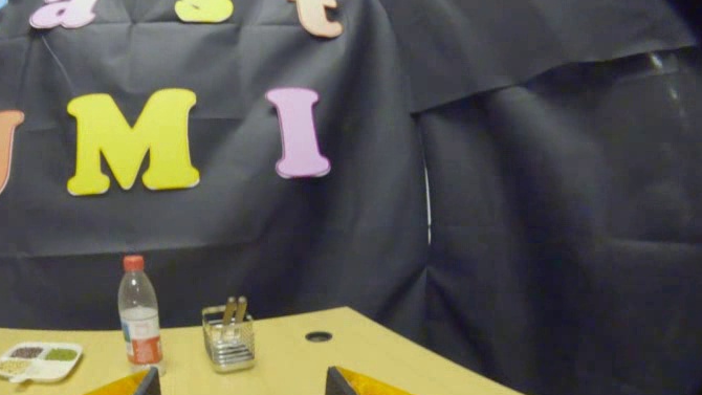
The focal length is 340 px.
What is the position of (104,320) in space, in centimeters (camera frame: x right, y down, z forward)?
(-59.8, 35.5, 62.2)

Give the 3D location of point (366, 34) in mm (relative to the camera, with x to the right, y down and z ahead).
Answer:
(97, -659, 1068)

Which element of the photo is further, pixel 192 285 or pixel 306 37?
pixel 306 37

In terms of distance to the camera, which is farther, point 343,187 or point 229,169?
point 343,187

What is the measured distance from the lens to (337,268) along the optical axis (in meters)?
0.97

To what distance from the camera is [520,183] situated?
2.633 feet

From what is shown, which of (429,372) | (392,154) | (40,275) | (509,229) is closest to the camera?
(429,372)

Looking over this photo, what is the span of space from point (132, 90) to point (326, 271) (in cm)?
80.6

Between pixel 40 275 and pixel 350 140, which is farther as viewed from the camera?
pixel 350 140

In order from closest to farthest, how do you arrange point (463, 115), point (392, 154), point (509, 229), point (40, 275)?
point (40, 275) → point (509, 229) → point (463, 115) → point (392, 154)

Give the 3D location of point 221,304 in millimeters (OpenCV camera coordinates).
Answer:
(-329, 324, 797)

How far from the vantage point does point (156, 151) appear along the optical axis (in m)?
0.75

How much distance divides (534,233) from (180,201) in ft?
2.99

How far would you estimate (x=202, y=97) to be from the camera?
82.4 centimetres

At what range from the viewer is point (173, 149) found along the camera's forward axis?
773mm

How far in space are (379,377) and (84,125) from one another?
0.94m

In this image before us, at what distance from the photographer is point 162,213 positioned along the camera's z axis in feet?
2.44

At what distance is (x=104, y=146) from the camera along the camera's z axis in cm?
67.7

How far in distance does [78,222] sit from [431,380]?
0.86m

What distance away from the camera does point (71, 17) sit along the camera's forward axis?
23.72 inches

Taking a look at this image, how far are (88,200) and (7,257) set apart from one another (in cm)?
29.5

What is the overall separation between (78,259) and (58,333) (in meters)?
0.23

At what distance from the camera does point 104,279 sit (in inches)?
25.14
